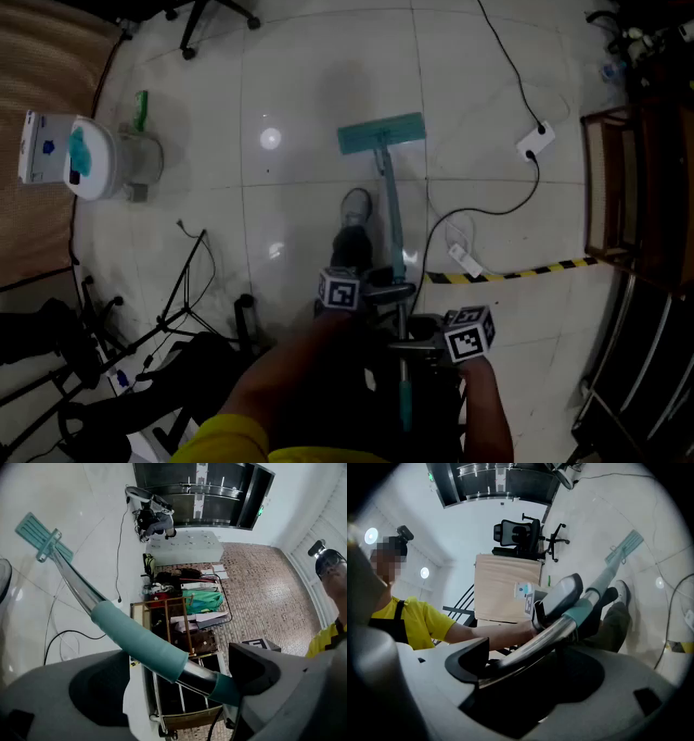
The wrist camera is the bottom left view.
### If I'm looking through this camera, how far away is the spot at pixel (147, 530) in meters? Roughly is fine. Format: JSON
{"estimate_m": 1.4}

### Can you tell if the spot at pixel (172, 612) is closer to the camera than the spot at pixel (206, 644)? Format: JSON
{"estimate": false}

### Depth estimate for the spot at pixel (234, 637), please. Use meters. Roughly is fine. Format: JSON
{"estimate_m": 1.6}

### Would you say the spot at pixel (202, 549) or the spot at pixel (115, 551) is farther from the camera? Format: JSON
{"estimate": "spot at pixel (202, 549)"}

### In this picture, how far from the camera is the spot at pixel (239, 603) in meters? Roughly is fine. Format: JSON
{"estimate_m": 1.9}

